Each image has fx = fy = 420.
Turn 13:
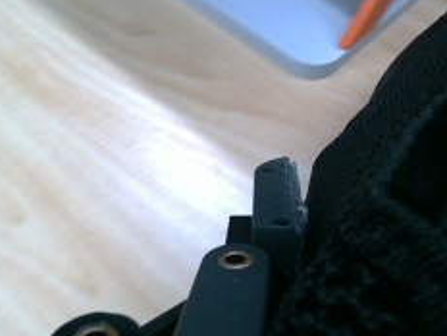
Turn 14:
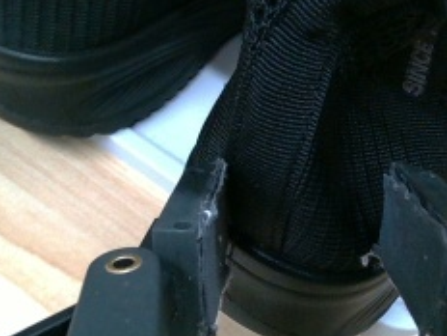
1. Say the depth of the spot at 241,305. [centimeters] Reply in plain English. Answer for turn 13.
The distance between the lens and the spot at 241,305 is 6.7 centimetres.
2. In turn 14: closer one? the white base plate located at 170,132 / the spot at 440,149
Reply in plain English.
The white base plate located at 170,132 and the spot at 440,149 differ in depth, and the closer of them is the spot at 440,149.
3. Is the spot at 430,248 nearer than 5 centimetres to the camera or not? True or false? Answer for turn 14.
False.
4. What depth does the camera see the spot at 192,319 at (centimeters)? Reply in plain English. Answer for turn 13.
Seen from the camera, the spot at 192,319 lies at a depth of 6.5 centimetres.
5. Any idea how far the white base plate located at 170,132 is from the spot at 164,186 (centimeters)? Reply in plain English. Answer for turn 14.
The white base plate located at 170,132 and the spot at 164,186 sit about 2.7 centimetres from each other.
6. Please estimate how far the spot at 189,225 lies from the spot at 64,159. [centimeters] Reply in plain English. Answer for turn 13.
Taking depth into account, the spot at 189,225 and the spot at 64,159 are 7.2 centimetres apart.
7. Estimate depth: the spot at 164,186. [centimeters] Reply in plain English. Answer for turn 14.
The picture puts the spot at 164,186 at a depth of 18.6 centimetres.
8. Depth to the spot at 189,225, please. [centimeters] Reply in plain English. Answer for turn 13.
The range from the camera to the spot at 189,225 is 19.9 centimetres.
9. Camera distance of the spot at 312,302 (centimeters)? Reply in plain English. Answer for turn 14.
The z-distance from the camera to the spot at 312,302 is 12.1 centimetres.
